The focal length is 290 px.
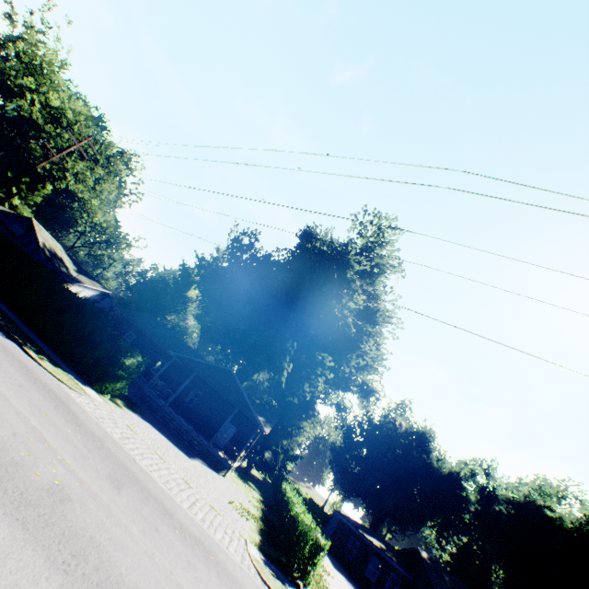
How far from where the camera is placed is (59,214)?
75.4 meters

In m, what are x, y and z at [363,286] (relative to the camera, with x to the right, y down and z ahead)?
(7.44, -0.84, 31.53)

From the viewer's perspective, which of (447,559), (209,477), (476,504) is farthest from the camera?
(447,559)

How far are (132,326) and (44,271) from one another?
1435cm

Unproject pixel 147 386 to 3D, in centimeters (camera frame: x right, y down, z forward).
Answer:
(-1284, 801, 2577)

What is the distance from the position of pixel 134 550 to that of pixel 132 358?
40.3 feet

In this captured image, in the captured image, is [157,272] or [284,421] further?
[157,272]

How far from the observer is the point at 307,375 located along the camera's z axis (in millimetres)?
33750

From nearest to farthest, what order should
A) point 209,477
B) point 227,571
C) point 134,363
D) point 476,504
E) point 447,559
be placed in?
point 227,571 → point 134,363 → point 209,477 → point 476,504 → point 447,559

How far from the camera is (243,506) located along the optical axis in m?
19.5

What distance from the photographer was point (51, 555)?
17.0 ft

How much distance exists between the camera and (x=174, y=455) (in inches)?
696

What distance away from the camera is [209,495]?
15773 mm

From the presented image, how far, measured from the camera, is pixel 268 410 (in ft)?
126

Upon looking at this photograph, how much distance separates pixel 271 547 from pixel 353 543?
19622 millimetres

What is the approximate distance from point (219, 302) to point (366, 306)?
64.5ft

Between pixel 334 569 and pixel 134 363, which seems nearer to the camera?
pixel 134 363

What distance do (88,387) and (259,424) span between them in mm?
13289

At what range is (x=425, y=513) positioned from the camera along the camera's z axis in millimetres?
46219

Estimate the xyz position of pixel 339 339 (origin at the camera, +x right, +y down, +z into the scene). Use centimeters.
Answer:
(597, 597, 3941)

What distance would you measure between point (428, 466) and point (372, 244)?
117ft

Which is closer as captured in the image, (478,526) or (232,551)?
(232,551)

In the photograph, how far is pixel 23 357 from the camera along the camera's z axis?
12.8m
